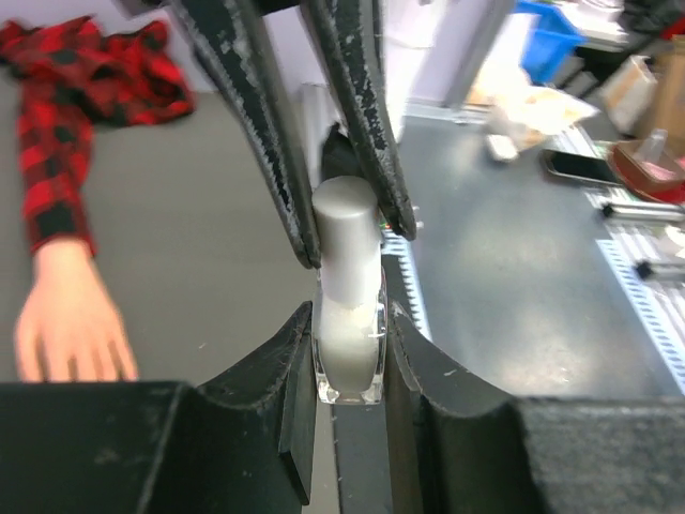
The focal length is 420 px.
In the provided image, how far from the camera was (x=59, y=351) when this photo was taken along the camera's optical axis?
38.2 centimetres

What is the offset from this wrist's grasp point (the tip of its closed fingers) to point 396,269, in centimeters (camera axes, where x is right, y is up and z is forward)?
(6.4, 0.4, 40.8)

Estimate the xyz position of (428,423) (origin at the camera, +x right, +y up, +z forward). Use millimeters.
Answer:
(10, -21, 53)

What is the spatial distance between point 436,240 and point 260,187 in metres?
0.263

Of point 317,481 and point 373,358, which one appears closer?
point 373,358

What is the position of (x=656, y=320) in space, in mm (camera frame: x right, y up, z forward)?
(457, -93, 613)

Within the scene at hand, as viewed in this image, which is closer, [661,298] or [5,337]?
[5,337]

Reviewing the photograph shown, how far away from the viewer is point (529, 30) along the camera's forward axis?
2.706 feet

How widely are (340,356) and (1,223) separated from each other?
54.4 cm

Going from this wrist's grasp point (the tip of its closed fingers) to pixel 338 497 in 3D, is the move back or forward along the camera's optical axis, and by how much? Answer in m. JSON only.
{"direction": "forward", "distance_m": 0.239}

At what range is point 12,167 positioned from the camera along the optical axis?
1.723ft

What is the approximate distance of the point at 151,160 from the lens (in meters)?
0.582

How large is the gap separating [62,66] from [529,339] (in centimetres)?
70.7

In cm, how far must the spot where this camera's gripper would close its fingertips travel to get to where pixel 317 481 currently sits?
31.2

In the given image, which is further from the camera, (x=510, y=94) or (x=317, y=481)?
(x=510, y=94)

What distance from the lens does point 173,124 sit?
63.3 centimetres

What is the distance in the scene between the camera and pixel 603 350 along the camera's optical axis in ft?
1.829

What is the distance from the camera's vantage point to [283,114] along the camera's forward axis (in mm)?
80

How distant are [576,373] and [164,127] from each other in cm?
66.8

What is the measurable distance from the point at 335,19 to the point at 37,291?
0.457 m

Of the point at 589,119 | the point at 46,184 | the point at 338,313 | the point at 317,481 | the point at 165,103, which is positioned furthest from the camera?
the point at 589,119

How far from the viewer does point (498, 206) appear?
686 millimetres

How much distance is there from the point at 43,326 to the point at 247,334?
7.56 inches

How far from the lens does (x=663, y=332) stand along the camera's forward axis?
60.0 centimetres

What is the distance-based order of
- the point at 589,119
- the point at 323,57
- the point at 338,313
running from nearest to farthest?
the point at 323,57
the point at 338,313
the point at 589,119

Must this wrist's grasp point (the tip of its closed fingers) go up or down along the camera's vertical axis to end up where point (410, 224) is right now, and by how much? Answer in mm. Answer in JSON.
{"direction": "up", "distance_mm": 27}

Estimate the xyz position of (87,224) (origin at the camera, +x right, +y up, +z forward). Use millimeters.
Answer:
(-293, 38, 466)
